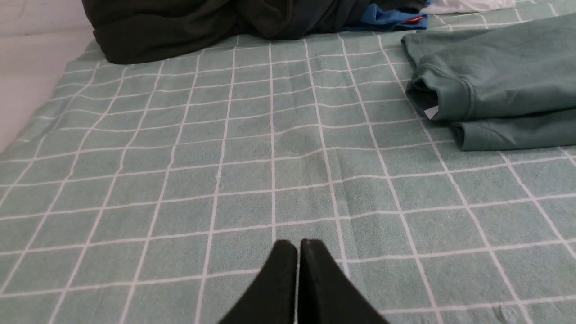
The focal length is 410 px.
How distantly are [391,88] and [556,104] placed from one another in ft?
0.51

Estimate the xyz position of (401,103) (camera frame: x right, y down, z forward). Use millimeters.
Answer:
(113, -65, 411)

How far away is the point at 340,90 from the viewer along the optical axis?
0.45m

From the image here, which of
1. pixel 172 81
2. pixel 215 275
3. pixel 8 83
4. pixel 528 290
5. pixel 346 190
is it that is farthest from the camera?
pixel 8 83

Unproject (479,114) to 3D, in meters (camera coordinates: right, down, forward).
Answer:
(0.156, -0.043, 0.336)

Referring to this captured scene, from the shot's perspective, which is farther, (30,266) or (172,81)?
(172,81)

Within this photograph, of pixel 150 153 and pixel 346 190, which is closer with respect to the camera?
pixel 346 190

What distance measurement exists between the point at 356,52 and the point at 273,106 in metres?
0.15

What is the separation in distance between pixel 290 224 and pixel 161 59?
36.4 centimetres

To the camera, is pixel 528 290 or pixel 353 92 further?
pixel 353 92

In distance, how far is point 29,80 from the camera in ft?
1.94

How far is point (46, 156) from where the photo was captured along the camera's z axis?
40.5 centimetres

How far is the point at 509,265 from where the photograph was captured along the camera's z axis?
0.26 m

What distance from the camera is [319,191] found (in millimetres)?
326

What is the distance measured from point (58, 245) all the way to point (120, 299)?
0.269 feet

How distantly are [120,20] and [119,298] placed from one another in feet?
1.32

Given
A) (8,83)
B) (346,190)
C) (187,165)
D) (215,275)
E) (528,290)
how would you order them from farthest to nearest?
(8,83), (187,165), (346,190), (215,275), (528,290)

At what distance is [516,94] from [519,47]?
107 millimetres

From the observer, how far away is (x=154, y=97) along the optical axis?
477 millimetres

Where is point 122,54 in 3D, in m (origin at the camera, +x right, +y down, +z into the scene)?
(-0.227, -0.154, 0.555)

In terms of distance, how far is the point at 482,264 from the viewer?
0.26 metres

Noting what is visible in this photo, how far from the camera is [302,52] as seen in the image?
0.53 m

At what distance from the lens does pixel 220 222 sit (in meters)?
0.31
